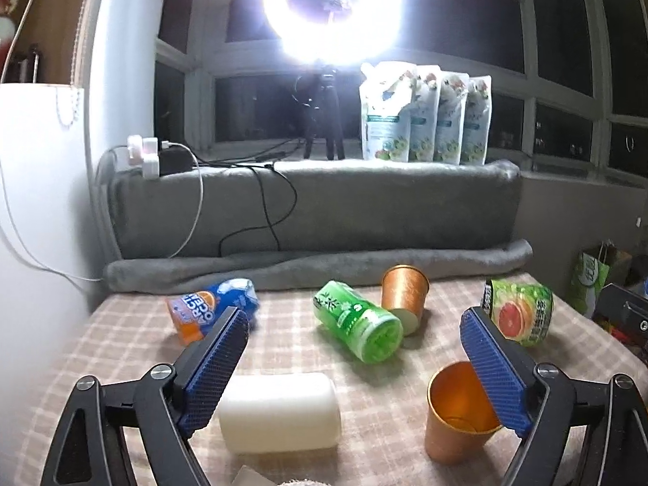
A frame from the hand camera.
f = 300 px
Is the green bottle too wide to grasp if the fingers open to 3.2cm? yes
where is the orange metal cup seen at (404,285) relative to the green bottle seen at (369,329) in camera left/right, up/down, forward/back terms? 5.1cm right, 3.1cm up and 8.4cm forward
